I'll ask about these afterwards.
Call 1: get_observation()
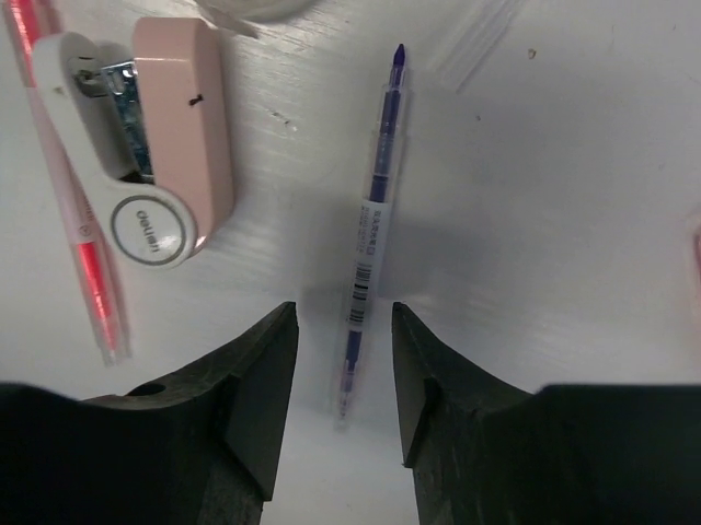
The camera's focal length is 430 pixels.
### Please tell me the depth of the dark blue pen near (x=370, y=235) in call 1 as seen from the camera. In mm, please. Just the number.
149

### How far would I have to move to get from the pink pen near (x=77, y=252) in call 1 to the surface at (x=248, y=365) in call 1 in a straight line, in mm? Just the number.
96

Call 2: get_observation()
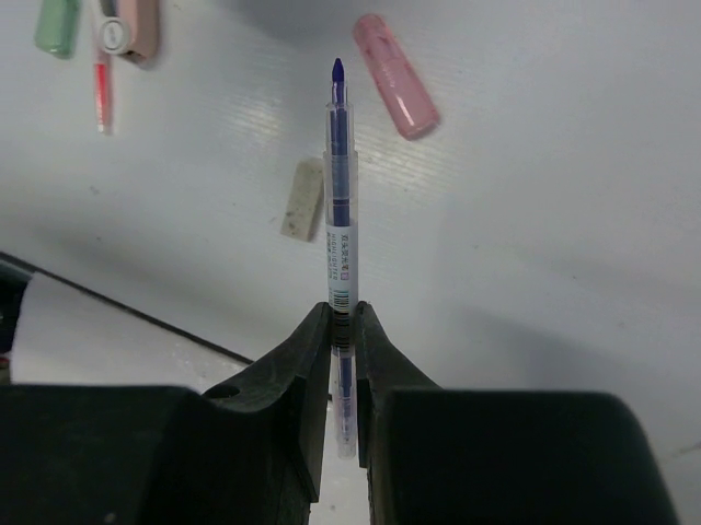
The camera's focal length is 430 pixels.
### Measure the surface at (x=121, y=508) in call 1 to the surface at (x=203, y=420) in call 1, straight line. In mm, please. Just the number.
16

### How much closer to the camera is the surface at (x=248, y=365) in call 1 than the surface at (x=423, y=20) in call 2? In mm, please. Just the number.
187

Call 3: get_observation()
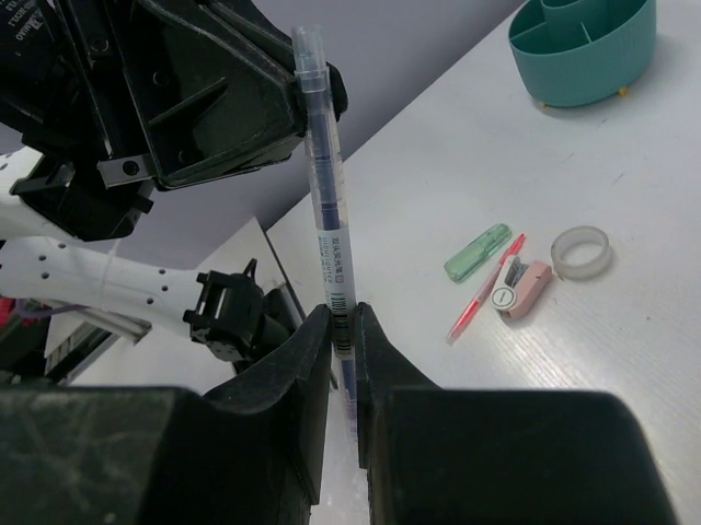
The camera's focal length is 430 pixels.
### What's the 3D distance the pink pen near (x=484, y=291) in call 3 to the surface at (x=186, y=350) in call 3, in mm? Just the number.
486

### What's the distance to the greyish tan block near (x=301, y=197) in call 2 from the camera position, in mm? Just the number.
300

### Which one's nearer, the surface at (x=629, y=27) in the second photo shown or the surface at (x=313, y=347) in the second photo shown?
surface at (x=313, y=347) in the second photo shown

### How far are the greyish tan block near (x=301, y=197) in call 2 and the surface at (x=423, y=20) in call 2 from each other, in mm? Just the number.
141

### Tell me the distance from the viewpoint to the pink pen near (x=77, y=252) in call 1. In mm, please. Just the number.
146

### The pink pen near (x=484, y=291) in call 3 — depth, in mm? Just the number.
456

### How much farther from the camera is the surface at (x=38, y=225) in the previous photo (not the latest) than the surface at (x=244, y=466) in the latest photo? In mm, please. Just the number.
327

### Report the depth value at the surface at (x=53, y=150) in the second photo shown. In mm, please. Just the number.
361

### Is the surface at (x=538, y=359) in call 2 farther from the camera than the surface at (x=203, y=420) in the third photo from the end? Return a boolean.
true

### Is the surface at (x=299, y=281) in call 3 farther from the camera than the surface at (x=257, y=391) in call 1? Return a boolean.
true

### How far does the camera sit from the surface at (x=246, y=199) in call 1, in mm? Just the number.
144

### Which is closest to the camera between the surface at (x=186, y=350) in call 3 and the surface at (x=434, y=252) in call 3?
surface at (x=434, y=252) in call 3

